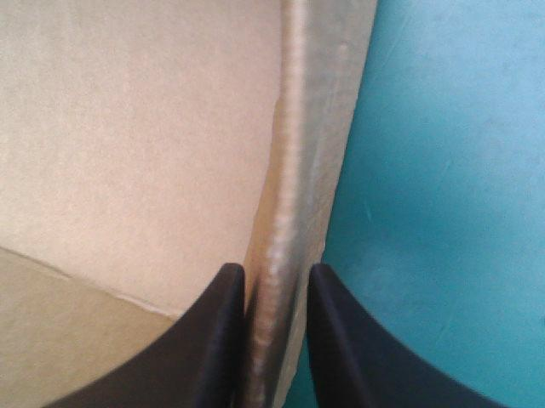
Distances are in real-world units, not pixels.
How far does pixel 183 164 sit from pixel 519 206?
0.465 feet

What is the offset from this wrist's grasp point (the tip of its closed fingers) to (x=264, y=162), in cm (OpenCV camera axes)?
(-0.5, -4.2, 6.4)

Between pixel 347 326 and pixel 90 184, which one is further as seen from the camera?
pixel 90 184

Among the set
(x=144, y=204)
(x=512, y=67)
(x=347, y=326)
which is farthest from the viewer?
(x=144, y=204)

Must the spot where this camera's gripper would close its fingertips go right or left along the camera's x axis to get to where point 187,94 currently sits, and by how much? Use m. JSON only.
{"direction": "left", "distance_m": 0.040}

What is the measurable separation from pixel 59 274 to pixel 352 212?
0.523 feet

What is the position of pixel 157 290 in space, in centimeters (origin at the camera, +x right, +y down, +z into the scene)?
(-5.7, 5.3, 21.1)

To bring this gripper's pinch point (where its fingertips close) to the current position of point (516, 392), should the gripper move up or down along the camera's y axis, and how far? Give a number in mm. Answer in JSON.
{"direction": "down", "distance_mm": 51}

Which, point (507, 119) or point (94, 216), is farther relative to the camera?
point (94, 216)

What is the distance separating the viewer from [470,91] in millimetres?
161

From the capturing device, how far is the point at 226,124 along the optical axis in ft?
0.623

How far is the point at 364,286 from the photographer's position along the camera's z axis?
0.185 m

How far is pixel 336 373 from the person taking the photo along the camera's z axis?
80 millimetres

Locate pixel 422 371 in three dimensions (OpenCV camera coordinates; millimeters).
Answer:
(25, 31, 70)

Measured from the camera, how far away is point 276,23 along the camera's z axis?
175 mm

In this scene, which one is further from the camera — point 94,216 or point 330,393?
point 94,216

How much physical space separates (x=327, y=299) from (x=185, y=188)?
0.120 meters

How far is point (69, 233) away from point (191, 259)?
2.75 inches

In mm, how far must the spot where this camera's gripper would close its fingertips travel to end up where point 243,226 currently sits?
73

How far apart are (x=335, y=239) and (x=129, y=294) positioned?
0.110 metres

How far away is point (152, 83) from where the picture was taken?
0.645 feet

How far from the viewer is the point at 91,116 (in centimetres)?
20.9

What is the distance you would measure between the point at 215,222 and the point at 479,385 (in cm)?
13.2

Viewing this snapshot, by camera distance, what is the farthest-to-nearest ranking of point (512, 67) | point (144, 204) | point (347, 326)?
point (144, 204)
point (512, 67)
point (347, 326)

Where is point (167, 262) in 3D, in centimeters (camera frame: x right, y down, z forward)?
(-5.1, 3.9, 20.8)

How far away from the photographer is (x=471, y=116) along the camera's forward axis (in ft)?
0.531

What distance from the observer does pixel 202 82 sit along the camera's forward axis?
0.623ft
